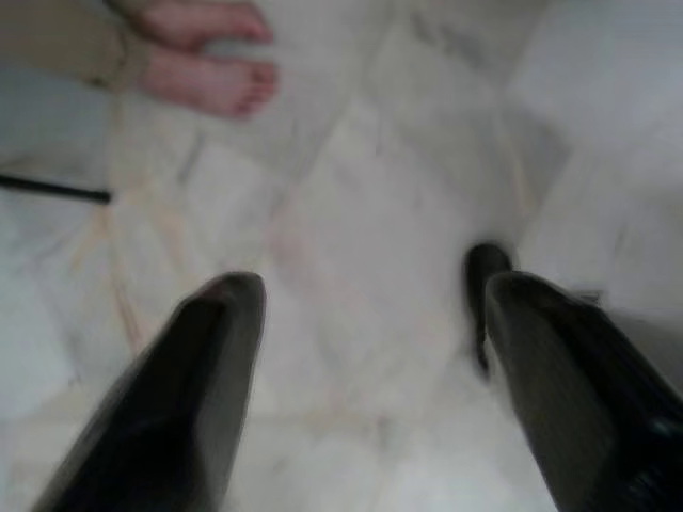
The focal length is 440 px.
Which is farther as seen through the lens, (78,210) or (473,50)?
(78,210)

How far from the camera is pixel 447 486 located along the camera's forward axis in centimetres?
63.1

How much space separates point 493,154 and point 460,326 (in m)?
0.256

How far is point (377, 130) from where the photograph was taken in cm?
66.2

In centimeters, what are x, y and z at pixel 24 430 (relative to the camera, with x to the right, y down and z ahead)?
(-61.6, 34.3, 83.0)

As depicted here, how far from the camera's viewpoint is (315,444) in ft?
2.195

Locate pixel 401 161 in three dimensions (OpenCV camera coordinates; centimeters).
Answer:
(8.7, -13.8, 65.3)

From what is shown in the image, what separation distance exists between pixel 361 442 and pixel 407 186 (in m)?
0.396

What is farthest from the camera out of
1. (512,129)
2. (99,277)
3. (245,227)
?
(99,277)

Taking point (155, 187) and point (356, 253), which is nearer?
point (356, 253)

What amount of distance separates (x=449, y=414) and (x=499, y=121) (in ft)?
1.428

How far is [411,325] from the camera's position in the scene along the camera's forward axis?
64.4 centimetres

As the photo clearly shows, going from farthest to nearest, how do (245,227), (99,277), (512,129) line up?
(99,277) > (245,227) > (512,129)

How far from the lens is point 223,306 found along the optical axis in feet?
0.247

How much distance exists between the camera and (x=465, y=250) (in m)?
0.631

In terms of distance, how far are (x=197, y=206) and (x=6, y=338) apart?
1.600ft

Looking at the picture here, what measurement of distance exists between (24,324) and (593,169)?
1030 millimetres

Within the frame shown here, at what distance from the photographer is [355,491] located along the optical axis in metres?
0.656

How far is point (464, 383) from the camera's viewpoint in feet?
2.064

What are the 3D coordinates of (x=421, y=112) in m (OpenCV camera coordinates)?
(0.116, -0.211, 0.650)

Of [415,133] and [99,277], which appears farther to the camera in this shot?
[99,277]

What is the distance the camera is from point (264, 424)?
687 mm

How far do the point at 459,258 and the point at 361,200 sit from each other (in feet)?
0.561
